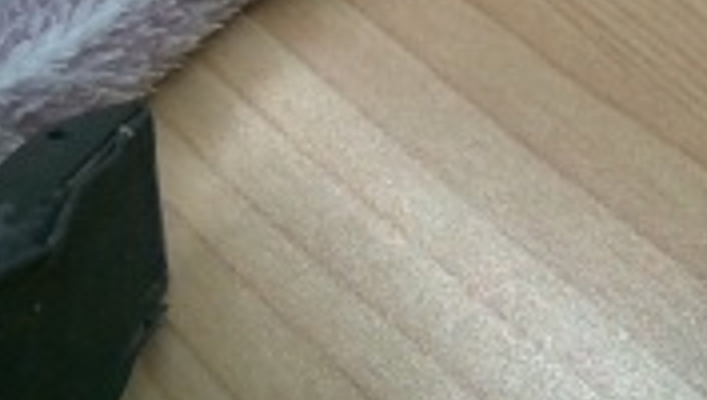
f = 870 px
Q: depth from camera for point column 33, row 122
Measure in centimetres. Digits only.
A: 10.9
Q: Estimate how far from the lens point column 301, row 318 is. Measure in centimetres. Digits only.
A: 10.4
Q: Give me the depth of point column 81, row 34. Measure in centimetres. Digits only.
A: 11.1
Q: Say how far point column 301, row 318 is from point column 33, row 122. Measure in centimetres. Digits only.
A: 4.1
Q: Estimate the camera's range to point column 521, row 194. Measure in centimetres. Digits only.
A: 10.7
